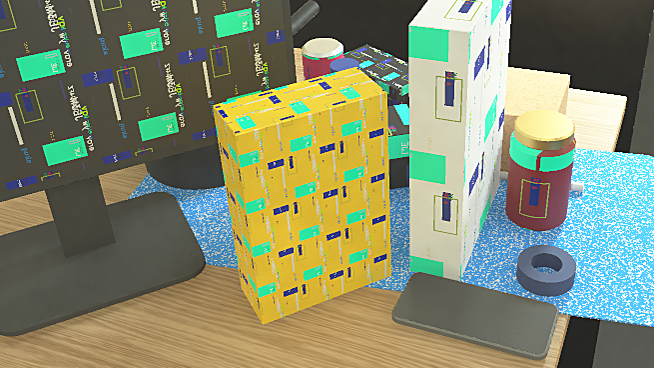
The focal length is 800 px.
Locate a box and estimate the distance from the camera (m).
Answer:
(308,190), 0.744 m

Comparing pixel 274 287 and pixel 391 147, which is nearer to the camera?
pixel 274 287

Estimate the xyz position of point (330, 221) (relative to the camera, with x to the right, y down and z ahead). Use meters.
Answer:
(0.004, 0.036, 0.776)

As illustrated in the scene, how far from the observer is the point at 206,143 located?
88.4 centimetres

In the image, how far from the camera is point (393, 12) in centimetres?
141.5

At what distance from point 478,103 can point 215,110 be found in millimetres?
250

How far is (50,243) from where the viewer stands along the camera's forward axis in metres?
0.920

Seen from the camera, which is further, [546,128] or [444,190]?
[546,128]

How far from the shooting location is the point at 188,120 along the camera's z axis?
86.0 centimetres

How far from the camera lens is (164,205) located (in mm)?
966

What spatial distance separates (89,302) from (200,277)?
11.5 centimetres

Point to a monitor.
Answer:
(85, 81)

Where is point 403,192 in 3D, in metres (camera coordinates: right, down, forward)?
(0.093, 0.010, 0.974)

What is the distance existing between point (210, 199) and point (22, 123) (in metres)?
0.262

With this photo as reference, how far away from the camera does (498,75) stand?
33.06 inches

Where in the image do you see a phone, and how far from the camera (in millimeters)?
[477, 315], 785 millimeters

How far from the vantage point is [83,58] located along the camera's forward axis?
0.779m

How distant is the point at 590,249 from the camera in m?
0.867

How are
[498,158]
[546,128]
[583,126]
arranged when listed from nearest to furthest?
[546,128]
[498,158]
[583,126]

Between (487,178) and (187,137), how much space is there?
0.332 metres
